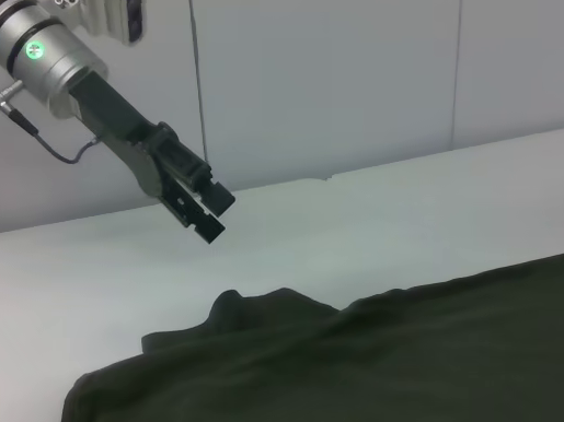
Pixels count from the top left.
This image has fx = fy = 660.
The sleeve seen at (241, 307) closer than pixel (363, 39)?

yes

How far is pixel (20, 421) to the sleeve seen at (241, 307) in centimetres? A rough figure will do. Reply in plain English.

They're about 20 cm apart.

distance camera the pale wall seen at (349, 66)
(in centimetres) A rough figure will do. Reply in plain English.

About 91 cm.

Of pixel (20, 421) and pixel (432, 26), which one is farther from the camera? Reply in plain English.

Pixel (432, 26) is further away.

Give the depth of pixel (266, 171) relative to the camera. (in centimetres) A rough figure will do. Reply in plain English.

Its depth is about 92 cm.

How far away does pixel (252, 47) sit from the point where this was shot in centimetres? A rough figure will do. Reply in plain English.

The depth is 85 cm.

